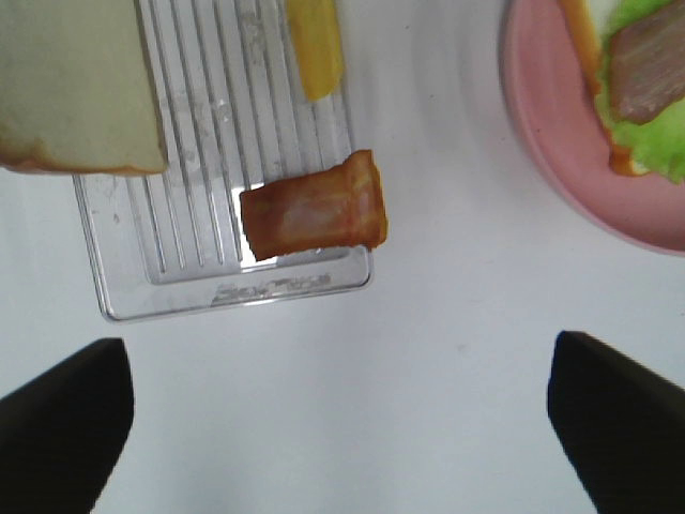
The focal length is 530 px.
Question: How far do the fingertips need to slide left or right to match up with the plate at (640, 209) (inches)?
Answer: 6.8 to the right

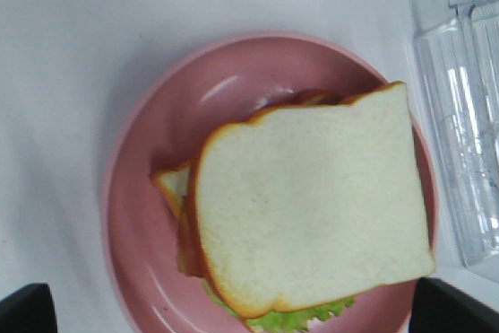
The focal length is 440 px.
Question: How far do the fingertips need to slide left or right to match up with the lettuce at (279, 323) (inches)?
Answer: 1.1 to the right

